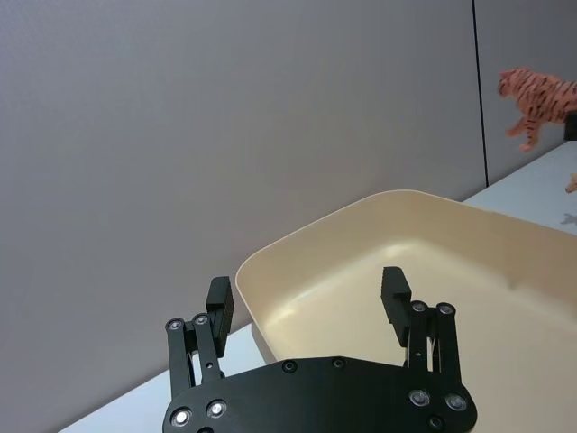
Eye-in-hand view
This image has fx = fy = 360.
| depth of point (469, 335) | 12.4 inches |
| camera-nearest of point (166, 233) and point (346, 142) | Point (166, 233) |
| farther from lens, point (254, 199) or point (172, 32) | Point (254, 199) |
